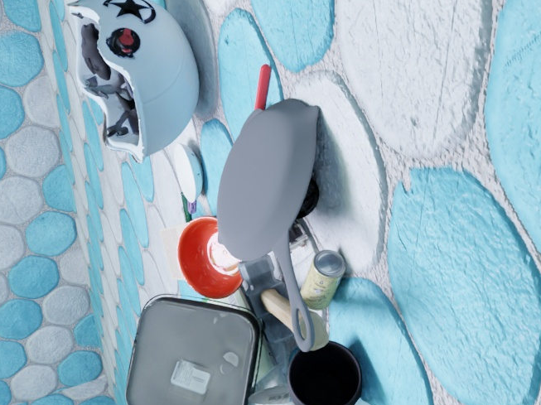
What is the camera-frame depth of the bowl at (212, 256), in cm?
117.5
